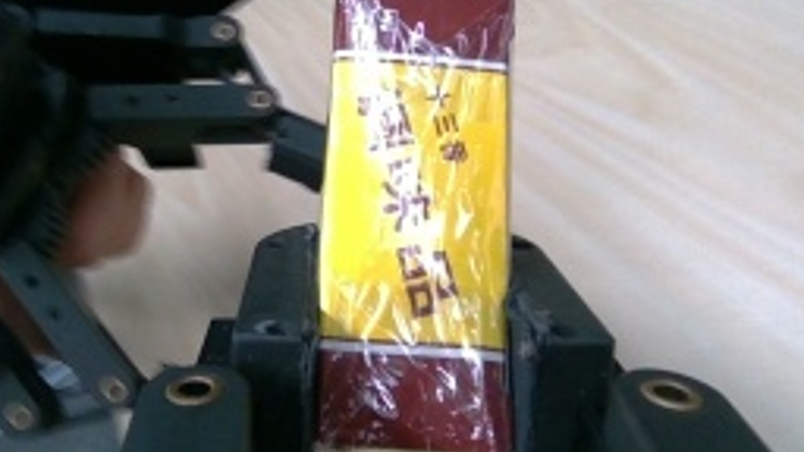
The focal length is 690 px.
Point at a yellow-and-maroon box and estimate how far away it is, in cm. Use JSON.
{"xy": [412, 227], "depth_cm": 8.6}
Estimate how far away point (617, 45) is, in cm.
28.6
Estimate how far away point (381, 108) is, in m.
0.09
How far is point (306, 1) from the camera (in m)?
0.42
